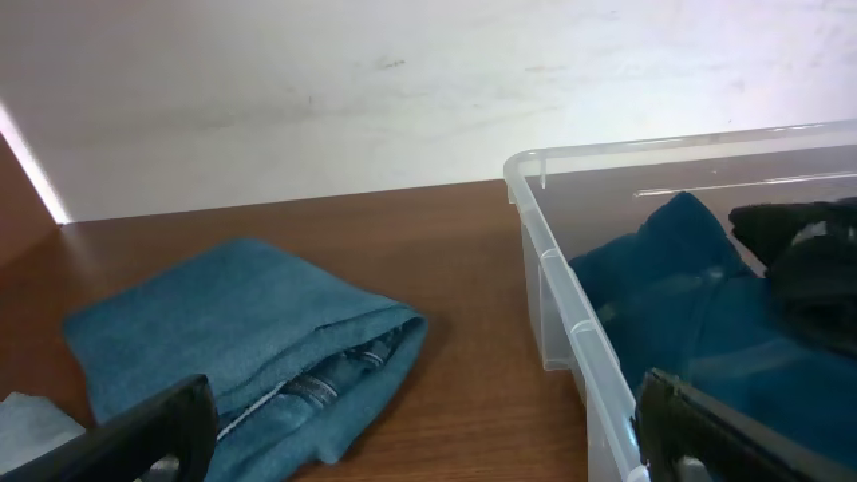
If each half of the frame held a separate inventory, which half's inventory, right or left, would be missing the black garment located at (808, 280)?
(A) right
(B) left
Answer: (B) left
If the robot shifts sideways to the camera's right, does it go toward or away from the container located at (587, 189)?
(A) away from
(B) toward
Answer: (B) toward
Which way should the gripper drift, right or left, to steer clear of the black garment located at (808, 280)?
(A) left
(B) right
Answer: (A) left
